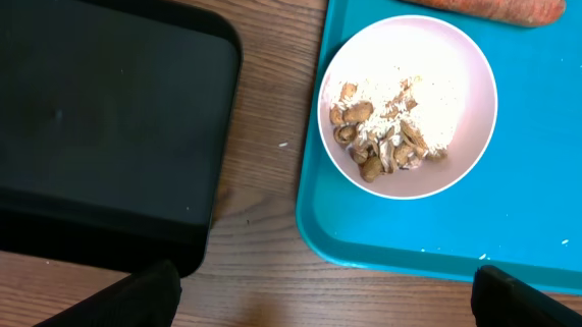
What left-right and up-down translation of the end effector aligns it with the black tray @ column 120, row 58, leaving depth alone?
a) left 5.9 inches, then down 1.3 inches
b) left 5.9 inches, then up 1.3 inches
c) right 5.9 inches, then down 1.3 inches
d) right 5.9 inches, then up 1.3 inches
b)
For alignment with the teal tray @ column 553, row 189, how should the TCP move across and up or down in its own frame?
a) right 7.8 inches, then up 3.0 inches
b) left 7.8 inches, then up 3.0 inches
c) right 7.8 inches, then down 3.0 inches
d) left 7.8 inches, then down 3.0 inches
c)
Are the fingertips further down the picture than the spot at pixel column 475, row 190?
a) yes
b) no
a)
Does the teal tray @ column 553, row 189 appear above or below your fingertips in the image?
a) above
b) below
a)
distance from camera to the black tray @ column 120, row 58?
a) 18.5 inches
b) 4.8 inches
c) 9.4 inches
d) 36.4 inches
c)
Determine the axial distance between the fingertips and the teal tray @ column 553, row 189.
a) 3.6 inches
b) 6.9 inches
b)
